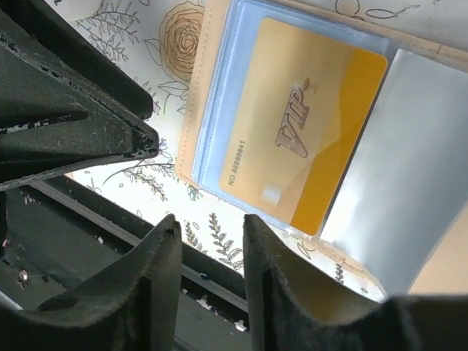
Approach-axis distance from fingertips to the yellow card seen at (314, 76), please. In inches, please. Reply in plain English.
Measured along the approach axis, the fingertips are short of the yellow card seen at (314, 76) by 2.4 inches.
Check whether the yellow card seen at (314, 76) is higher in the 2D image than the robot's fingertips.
Yes.
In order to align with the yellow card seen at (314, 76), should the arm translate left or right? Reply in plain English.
With respect to the fingers, the yellow card seen at (314, 76) is located on the right.
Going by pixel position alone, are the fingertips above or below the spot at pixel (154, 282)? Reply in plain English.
The fingertips appear above the spot at pixel (154, 282) in the photo.
